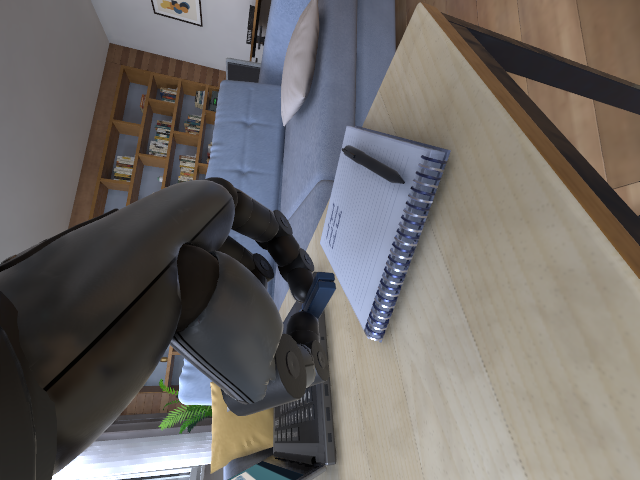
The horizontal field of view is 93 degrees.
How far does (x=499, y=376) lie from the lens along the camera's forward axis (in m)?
0.150

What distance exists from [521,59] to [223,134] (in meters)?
1.856

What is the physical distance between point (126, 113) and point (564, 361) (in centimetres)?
587.0

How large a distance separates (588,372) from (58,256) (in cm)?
16.9

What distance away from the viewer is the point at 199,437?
3153 millimetres

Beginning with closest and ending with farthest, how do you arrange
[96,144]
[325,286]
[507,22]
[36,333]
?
1. [36,333]
2. [325,286]
3. [507,22]
4. [96,144]

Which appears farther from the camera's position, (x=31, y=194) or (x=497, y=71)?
(x=31, y=194)

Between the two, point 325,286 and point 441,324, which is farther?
point 441,324

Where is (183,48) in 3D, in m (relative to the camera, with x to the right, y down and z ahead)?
(-2.046, -2.870, 4.557)

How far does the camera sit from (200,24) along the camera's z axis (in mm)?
4136

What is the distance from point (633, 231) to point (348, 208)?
23.3 centimetres

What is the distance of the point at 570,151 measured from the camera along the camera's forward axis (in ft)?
0.527

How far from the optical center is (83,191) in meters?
4.040

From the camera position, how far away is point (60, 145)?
3556 mm

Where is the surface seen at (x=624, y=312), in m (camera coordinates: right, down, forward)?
(0.106, 0.025, 0.106)

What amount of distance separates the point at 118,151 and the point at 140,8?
1.916 m

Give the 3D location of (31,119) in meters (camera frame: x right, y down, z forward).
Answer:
(-2.870, -1.199, 3.024)

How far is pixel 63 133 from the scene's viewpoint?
359.1 centimetres

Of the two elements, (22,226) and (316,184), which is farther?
(22,226)

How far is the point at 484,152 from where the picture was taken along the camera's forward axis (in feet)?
0.571

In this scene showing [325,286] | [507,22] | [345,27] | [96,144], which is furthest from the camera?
[96,144]

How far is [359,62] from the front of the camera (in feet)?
4.188

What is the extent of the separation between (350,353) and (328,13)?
1.401 meters
